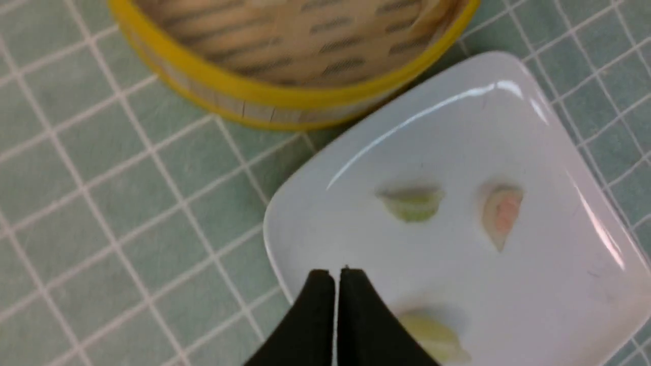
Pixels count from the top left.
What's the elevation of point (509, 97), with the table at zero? ~16 millimetres
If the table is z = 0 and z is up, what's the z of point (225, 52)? ~25 millimetres
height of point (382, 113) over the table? ~16 millimetres
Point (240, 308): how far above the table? ~0 millimetres
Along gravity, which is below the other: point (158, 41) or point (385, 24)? Point (385, 24)
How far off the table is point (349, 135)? ~15 millimetres
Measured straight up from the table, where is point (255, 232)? ~0 millimetres
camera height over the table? ~313 millimetres
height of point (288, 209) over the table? ~21 millimetres
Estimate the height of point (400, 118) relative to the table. ~15 millimetres
